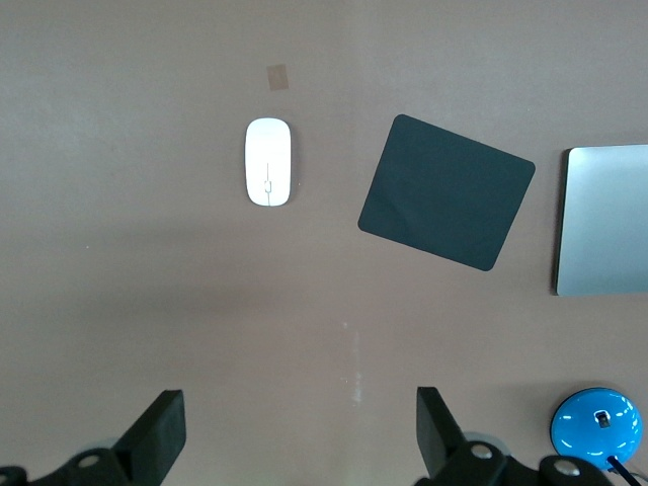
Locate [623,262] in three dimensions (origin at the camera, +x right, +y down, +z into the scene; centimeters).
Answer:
(43.3, 2.2, 56.9)

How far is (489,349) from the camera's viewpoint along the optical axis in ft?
1.97

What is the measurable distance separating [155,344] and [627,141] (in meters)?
0.73

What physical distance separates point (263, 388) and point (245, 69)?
45.8cm

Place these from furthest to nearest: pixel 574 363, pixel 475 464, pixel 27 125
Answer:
pixel 574 363, pixel 27 125, pixel 475 464

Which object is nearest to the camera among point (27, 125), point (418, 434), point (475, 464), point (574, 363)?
point (475, 464)

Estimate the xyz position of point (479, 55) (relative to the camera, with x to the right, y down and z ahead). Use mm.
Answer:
(199, -251, 508)

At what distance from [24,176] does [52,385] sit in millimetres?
313

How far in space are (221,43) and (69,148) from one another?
0.25 m

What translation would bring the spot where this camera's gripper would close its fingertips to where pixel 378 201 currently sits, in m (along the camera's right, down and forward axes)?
(0.081, -0.125, 0.381)

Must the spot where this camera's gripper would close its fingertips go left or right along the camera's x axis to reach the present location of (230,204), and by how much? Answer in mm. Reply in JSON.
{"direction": "left", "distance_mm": 123}

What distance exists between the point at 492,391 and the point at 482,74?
0.47 m

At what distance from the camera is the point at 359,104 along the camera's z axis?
1.700 ft

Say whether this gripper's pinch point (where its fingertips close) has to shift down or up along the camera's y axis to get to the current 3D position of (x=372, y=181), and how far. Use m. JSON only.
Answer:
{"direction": "up", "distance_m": 0.152}

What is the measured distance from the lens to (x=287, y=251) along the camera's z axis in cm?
55.8

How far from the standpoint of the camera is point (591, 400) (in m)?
0.60

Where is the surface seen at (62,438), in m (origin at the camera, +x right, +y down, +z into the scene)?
(-0.417, 0.302, 0.613)

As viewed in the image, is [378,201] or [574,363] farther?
[574,363]

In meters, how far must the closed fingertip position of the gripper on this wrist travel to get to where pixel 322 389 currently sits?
0.47

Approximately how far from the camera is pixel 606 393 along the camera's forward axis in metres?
0.60

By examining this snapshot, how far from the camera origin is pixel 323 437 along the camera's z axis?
62.5cm

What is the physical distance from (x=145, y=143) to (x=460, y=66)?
42.8 cm

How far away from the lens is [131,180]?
1.741 ft

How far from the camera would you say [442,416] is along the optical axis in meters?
0.12

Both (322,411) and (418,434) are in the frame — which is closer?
(418,434)

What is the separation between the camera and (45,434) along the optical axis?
0.61 metres

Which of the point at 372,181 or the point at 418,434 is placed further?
the point at 372,181
